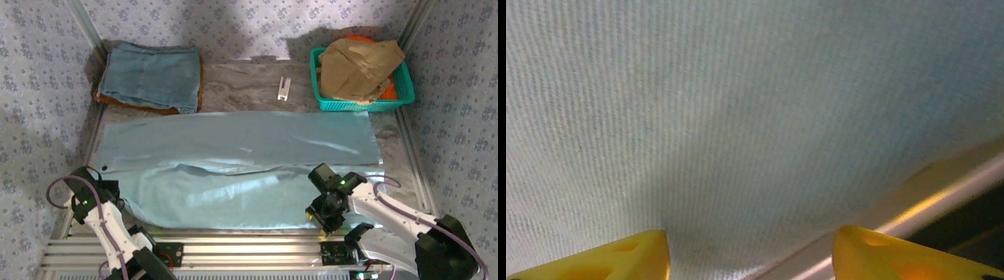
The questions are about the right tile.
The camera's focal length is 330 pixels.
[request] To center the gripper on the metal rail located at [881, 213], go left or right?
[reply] right
